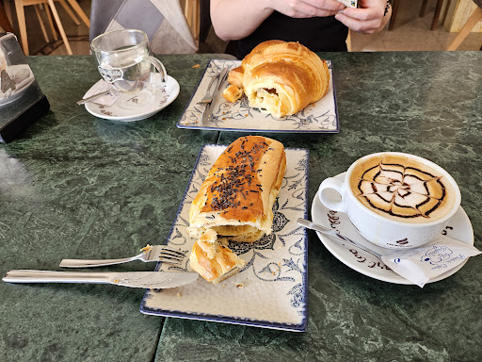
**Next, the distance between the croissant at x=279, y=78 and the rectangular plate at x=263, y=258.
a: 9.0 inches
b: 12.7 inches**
b

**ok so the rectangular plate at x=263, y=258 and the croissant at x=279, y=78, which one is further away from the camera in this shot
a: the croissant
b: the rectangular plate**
a

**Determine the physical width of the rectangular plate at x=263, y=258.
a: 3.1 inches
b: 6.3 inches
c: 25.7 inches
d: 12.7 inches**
b

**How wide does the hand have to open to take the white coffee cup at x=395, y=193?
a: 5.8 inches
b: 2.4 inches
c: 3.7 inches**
c

